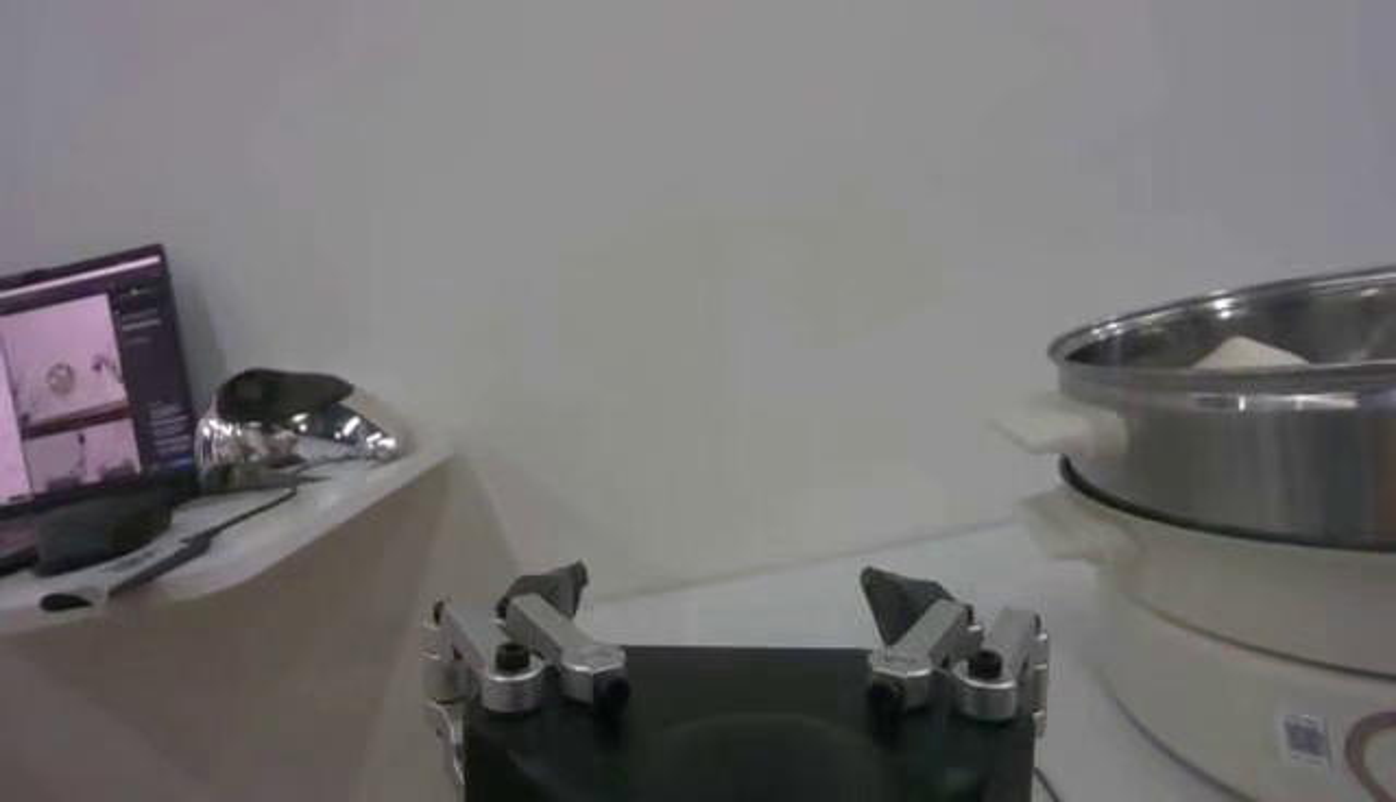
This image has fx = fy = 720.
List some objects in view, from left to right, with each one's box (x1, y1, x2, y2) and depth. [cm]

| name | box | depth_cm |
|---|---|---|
| black computer monitor | [0, 246, 196, 514] | 72.7 |
| black plastic object | [33, 490, 172, 575] | 50.3 |
| shiny silver metal object | [194, 390, 404, 490] | 68.2 |
| black plastic object | [216, 368, 353, 423] | 67.8 |
| white electric pot | [1021, 486, 1396, 678] | 29.5 |
| shiny silver metal object | [1049, 268, 1396, 551] | 27.8 |
| white electric pot | [1099, 584, 1396, 802] | 32.0 |
| white food piece | [1193, 336, 1309, 370] | 42.7 |

